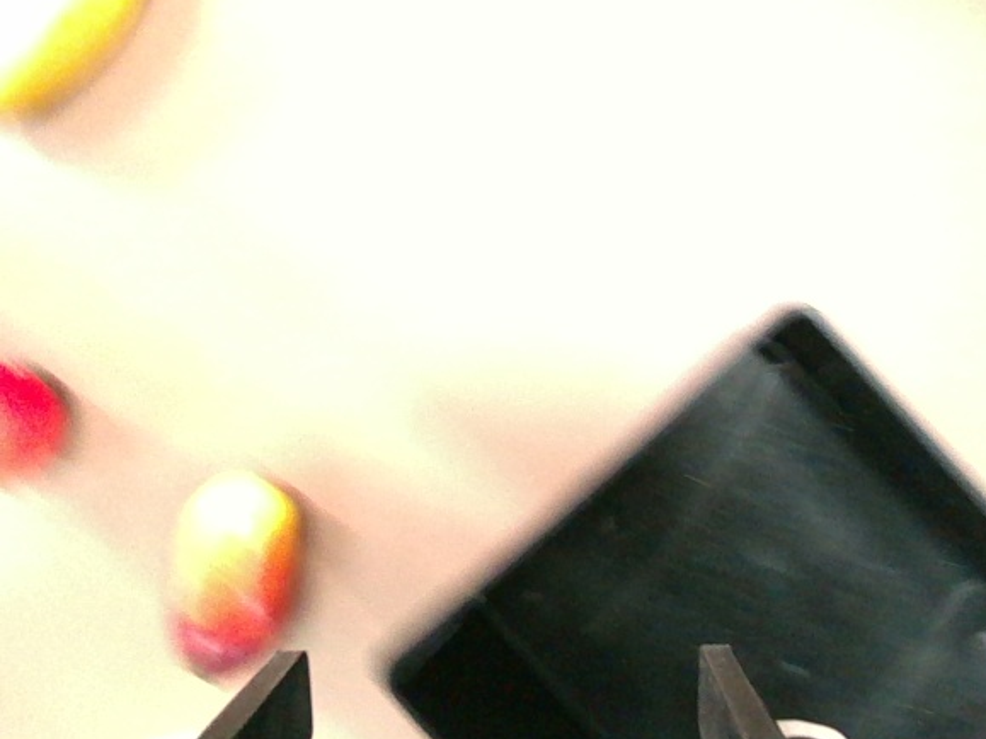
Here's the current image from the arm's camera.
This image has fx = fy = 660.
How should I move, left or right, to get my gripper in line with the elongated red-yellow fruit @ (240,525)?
left

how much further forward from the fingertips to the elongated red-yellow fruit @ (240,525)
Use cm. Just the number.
20.5

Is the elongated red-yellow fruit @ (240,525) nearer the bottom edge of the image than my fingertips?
no

